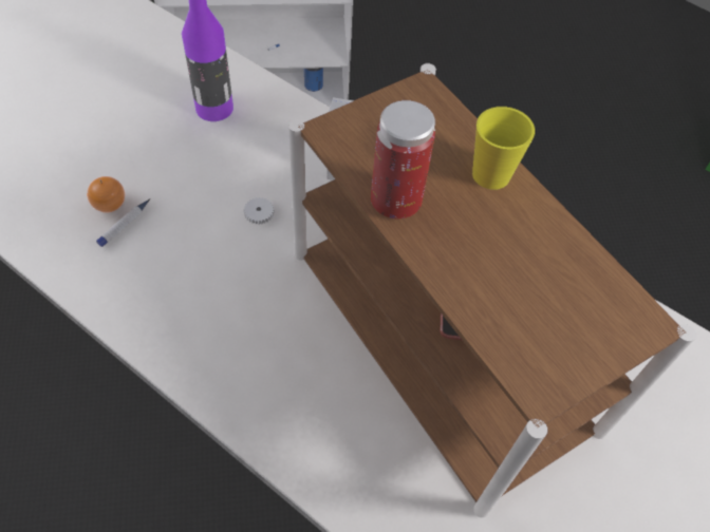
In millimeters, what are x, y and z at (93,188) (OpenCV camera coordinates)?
(-456, -136, 1275)

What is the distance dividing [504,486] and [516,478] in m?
0.160

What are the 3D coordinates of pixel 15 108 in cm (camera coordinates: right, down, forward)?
(-67.7, -31.5, 144.9)

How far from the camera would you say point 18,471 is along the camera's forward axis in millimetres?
1994

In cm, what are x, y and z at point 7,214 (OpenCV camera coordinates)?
(-62.3, -9.2, 130.6)

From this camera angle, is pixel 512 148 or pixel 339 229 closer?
pixel 512 148

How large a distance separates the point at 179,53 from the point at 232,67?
124 millimetres

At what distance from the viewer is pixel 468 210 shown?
949 mm

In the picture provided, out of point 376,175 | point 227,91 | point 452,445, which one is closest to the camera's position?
point 376,175

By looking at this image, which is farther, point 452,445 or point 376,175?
point 452,445

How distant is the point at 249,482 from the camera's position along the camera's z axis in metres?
2.007

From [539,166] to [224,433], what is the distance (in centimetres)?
189.6

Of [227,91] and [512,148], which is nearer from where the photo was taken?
[512,148]

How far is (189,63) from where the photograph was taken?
1341 millimetres

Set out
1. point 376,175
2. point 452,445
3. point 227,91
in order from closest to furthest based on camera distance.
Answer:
1. point 376,175
2. point 452,445
3. point 227,91

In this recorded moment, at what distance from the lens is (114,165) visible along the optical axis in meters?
1.379

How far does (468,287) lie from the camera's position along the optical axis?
0.885m

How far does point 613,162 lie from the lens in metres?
2.705

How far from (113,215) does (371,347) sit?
20.77 inches

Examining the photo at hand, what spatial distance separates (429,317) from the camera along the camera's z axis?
1039mm

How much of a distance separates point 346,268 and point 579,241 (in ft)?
1.461

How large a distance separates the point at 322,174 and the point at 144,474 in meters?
1.097

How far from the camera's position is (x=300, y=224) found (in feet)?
3.911
